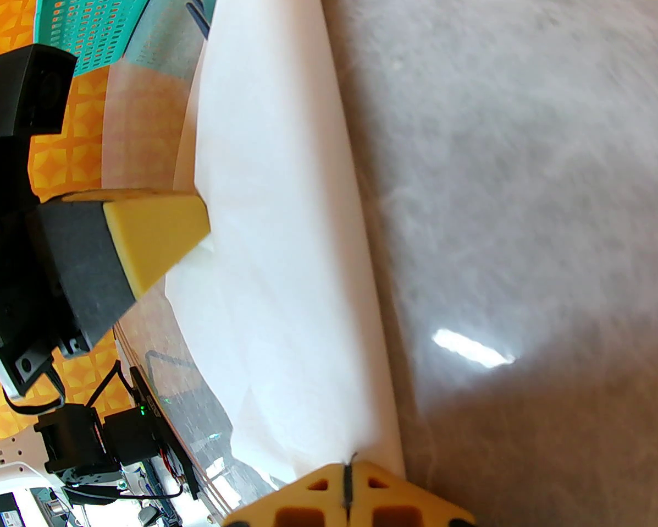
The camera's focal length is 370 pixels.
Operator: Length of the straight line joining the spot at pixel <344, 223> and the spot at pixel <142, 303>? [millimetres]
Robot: 272 millimetres.
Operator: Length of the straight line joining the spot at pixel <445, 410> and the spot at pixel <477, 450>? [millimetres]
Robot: 11 millimetres.
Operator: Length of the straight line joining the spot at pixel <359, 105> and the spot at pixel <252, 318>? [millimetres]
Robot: 65 millimetres.
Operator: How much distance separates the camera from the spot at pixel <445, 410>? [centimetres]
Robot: 6.8 centimetres.
